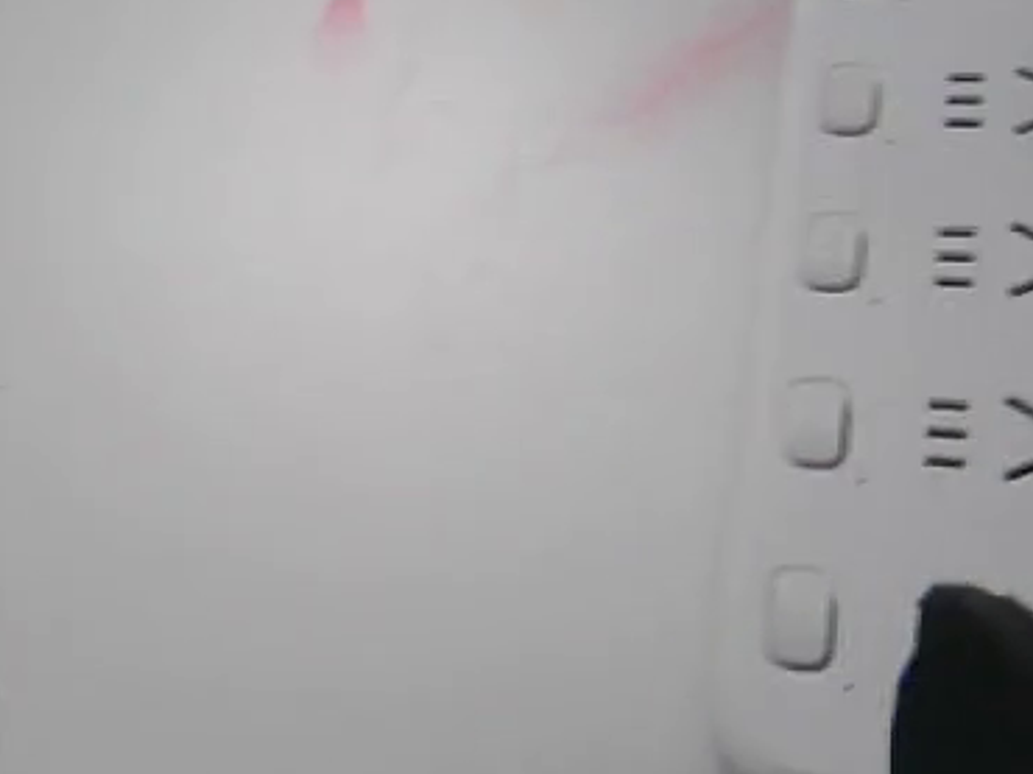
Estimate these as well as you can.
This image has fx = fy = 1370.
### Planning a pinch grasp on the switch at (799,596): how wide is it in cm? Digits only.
1.2

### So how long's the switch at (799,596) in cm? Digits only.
1.9

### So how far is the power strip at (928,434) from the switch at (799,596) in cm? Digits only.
4.1

